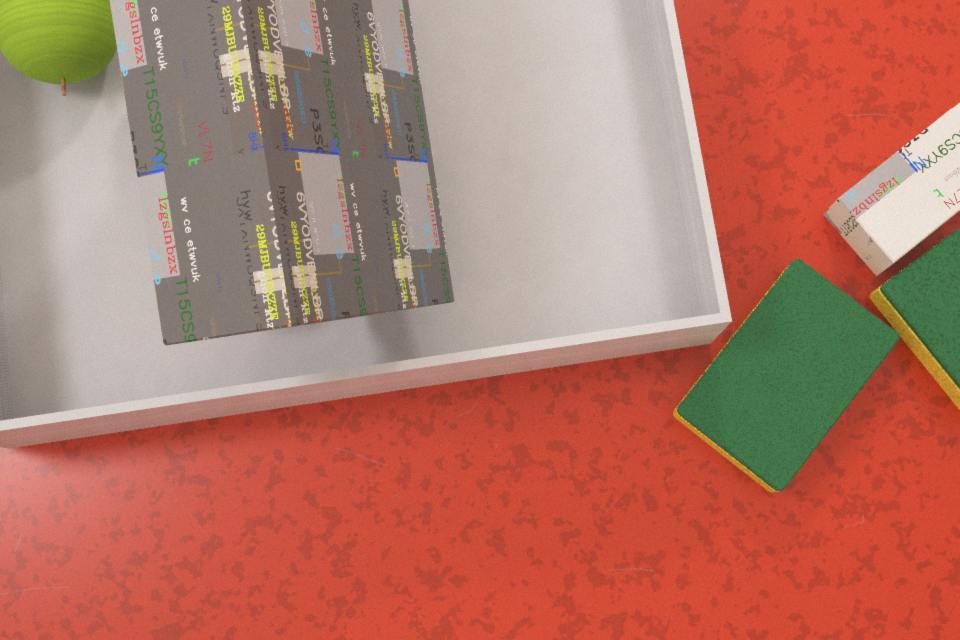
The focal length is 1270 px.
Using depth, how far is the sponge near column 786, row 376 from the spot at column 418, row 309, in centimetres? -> Best guess: 20.6 cm.
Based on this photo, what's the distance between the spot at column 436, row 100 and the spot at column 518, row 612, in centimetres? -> 29.5 cm
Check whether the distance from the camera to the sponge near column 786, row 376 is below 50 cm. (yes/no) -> No
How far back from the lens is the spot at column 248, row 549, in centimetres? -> Around 70.4 cm.
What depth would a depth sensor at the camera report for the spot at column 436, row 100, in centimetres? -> Estimated at 74.1 cm.
